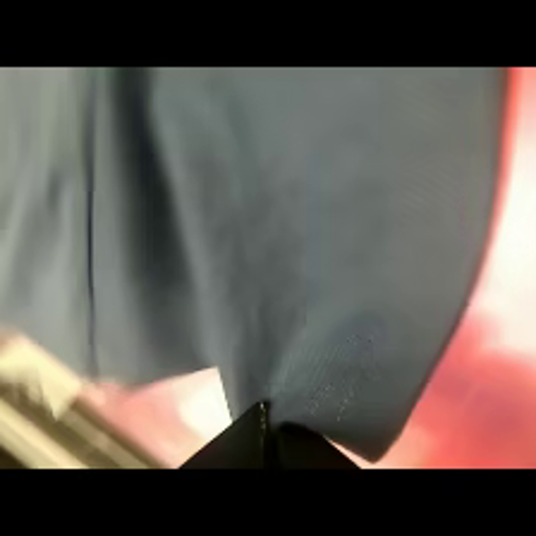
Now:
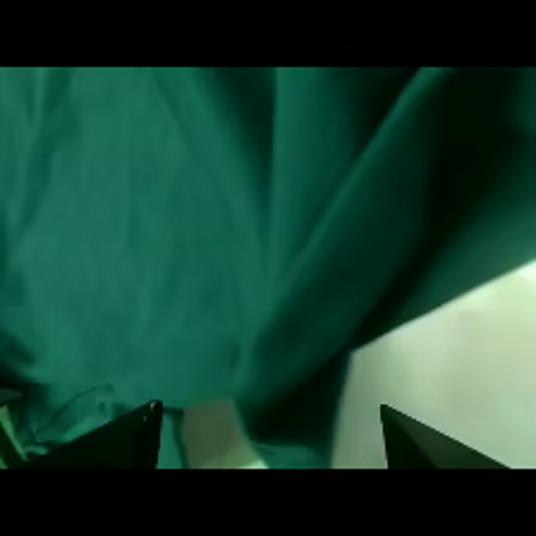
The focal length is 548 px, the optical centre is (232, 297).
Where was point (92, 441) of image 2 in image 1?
on the gripper
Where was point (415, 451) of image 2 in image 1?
on the gripper
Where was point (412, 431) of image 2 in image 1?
on the gripper
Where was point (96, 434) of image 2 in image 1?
on the gripper
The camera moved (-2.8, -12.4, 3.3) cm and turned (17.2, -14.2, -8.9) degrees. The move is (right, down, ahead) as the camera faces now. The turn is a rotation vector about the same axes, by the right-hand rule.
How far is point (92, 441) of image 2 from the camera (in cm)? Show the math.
Same point in image 1: it moves with the camera, so can't triangulate
Depth ~ 15.3 cm
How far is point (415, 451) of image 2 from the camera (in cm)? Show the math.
Same point in image 1: it moves with the camera, so can't triangulate
Depth ~ 15.9 cm
